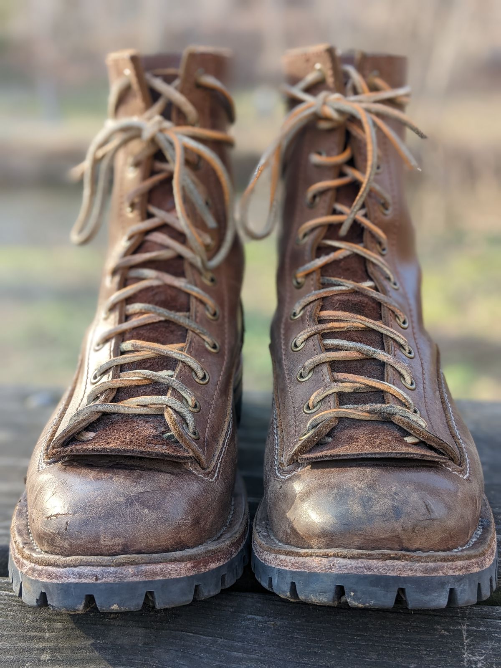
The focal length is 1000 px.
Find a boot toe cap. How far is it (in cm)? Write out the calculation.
Position in the image: (374, 509)
Endpoints: (268, 507), (478, 511)
Apparent size = √((478 - 268)² + (511 - 507)²) = 210 px
Actual size ≈ 9.8 cm
Depth = focal length · actual size / apparent size = 1000 · 9.8 / 210 = 46.7 cm
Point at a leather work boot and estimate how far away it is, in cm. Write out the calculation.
Position in the image: (147, 365)
Endpoints: (119, 609), (191, 48)
Apparent size = √((191 - 119)² + (609 - 48)²) = 566 px
Actual size ≈ 29.5 cm
Depth = focal length · actual size / apparent size = 1000 · 29.5 / 566 = 52.1 cm
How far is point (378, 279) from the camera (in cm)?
55.9
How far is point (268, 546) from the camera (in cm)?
47.8
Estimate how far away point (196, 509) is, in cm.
47.6
